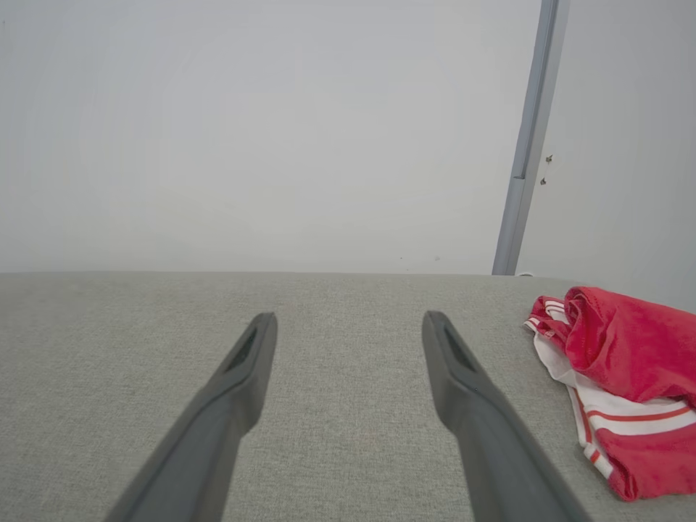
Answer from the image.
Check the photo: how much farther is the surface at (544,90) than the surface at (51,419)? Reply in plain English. Something like 0.332 m.
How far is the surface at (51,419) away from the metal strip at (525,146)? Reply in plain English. Close to 0.706 m.
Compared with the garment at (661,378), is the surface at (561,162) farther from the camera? yep
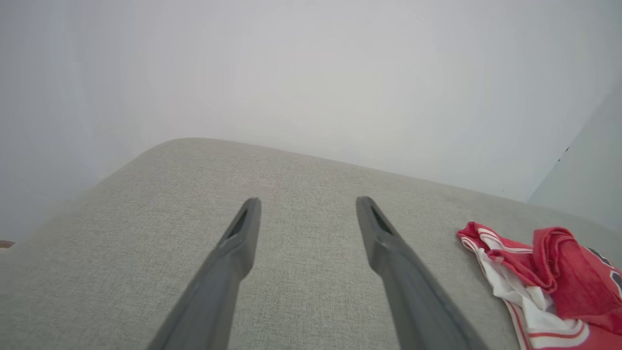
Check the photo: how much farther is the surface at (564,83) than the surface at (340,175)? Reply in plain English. Something like 0.135 m.
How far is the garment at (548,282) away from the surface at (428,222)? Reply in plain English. Close to 0.146 m.
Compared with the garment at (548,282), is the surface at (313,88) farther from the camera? yep
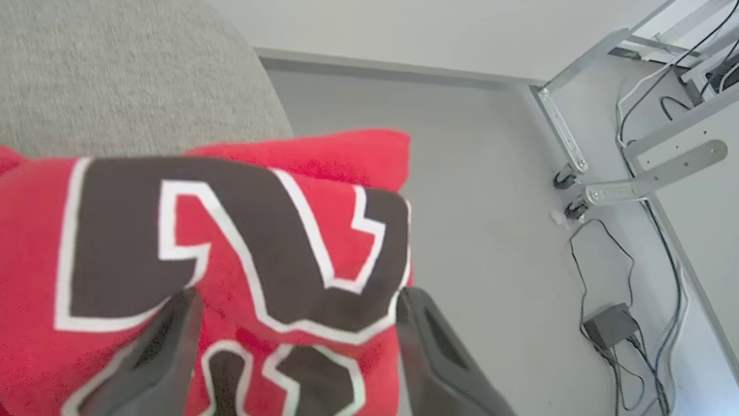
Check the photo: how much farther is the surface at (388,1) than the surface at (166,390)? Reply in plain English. Something like 0.593 m.
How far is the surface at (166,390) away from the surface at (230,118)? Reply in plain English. Close to 0.208 m.
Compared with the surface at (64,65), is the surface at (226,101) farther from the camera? yep
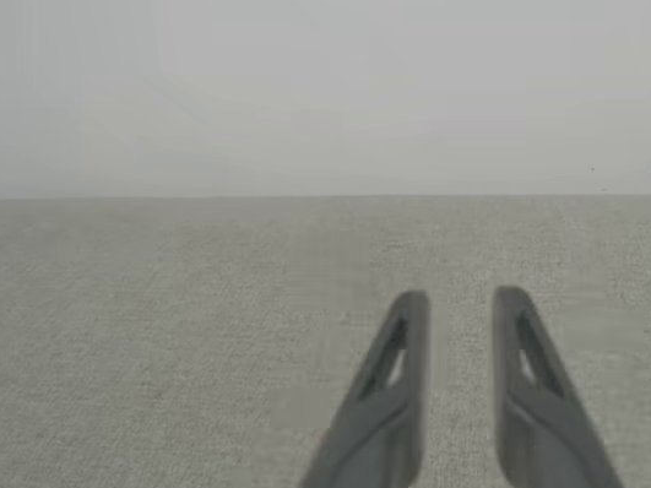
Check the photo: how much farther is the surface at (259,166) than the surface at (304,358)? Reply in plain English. Something like 0.402 m.
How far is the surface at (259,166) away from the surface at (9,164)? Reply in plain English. Close to 0.298 m.
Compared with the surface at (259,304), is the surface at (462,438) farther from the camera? nope
